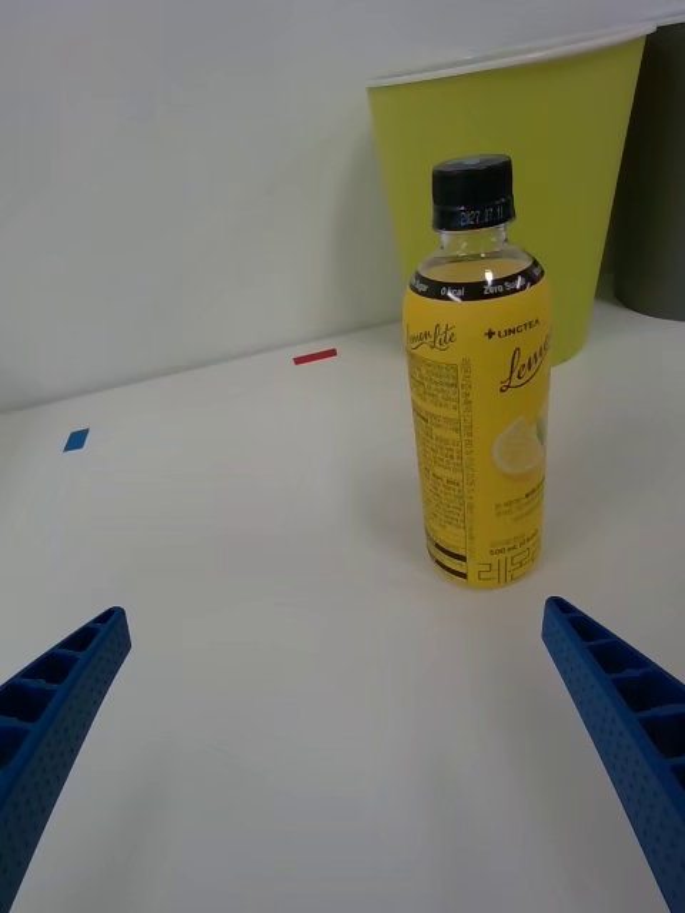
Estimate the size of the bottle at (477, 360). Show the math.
True size: about 20.7 cm
Edge pixels: (477, 156), (477, 587)
Apparent size = 587 - 156 = 431 px
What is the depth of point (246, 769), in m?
0.245
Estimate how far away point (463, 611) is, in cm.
29.7
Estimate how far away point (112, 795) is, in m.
0.246
